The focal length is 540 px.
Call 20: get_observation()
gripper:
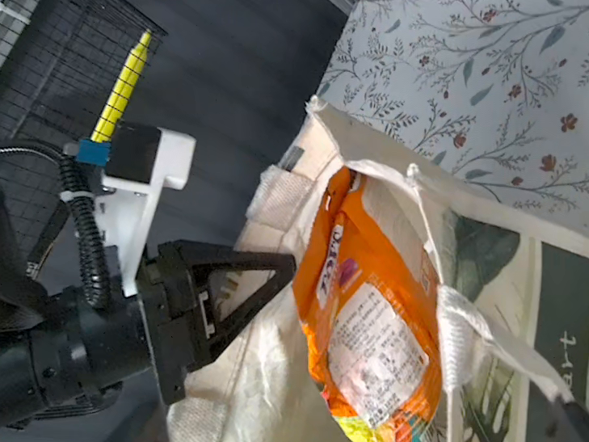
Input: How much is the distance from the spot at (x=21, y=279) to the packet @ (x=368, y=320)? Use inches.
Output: 7.1
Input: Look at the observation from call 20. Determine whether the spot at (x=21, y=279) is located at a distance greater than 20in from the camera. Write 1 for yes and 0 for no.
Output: 0
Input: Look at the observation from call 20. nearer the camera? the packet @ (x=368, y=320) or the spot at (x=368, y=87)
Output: packet @ (x=368, y=320)
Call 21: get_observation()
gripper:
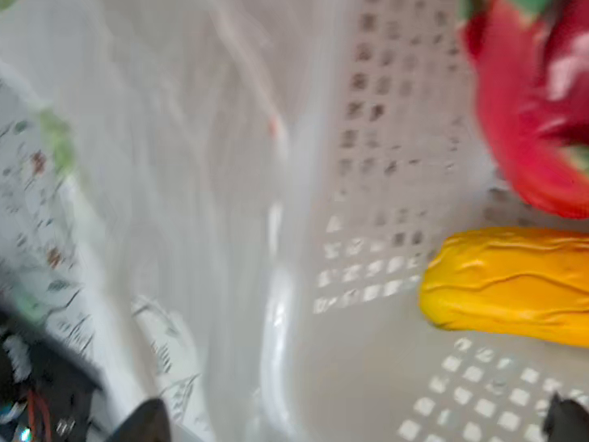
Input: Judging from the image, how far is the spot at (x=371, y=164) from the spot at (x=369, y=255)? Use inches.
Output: 1.5
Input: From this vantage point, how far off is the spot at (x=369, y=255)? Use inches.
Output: 9.2
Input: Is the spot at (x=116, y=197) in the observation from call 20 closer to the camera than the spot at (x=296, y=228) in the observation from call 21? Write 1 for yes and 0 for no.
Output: 0
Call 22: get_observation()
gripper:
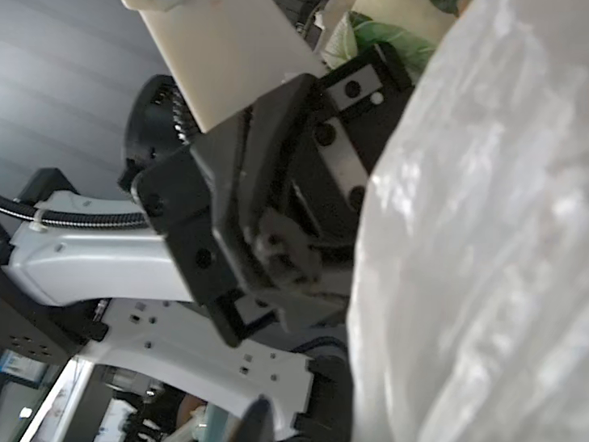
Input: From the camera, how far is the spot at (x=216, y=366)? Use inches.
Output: 20.0
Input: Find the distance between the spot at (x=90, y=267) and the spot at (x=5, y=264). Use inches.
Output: 2.7
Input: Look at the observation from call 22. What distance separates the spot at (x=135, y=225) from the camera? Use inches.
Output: 14.8
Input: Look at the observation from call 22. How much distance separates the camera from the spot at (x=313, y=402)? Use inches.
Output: 21.4
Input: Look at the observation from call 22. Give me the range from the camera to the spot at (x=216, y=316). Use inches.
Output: 8.2
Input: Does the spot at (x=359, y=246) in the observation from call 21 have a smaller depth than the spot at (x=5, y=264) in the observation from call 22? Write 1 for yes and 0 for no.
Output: 1
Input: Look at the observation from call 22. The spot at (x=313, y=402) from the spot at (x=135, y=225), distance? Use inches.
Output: 10.2
